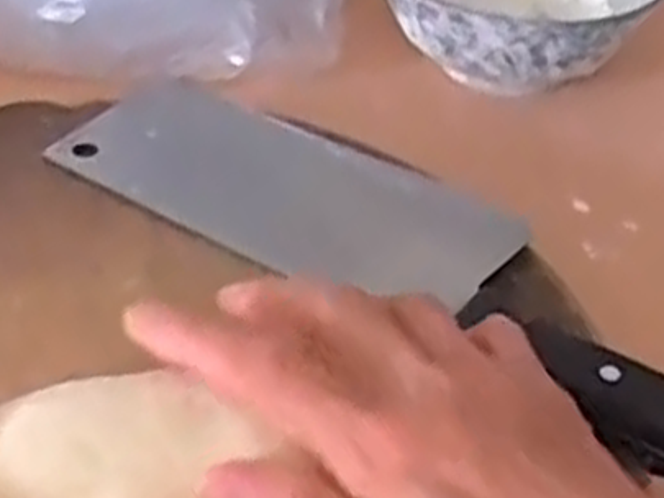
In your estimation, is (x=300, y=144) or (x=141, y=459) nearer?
(x=141, y=459)

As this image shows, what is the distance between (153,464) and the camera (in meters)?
0.31

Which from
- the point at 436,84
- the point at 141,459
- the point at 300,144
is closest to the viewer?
the point at 141,459

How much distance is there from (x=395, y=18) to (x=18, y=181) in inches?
8.83

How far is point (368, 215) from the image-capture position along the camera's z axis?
0.46m

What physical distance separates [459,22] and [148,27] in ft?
0.48

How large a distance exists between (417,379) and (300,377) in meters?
0.03

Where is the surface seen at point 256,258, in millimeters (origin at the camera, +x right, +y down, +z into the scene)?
(-27, 3, 452)

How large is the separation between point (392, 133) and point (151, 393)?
0.31m

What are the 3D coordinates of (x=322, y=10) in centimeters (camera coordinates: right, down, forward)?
(-0.5, -11.8, 62.6)

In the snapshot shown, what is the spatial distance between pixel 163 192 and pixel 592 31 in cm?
22.2

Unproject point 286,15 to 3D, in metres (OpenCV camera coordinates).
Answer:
(-0.022, -0.114, 0.618)

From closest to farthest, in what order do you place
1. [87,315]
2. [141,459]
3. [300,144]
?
[141,459] → [87,315] → [300,144]

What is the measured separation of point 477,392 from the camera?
0.33 meters

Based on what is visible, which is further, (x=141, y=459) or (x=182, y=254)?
(x=182, y=254)

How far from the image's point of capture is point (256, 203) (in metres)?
0.47

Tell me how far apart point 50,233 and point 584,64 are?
0.905 feet

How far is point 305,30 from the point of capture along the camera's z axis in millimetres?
621

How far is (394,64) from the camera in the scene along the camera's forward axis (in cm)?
62.8

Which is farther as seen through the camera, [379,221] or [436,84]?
[436,84]

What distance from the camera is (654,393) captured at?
0.39 m

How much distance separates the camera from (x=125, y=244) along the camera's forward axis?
17.73 inches

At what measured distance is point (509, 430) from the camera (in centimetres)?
31.6
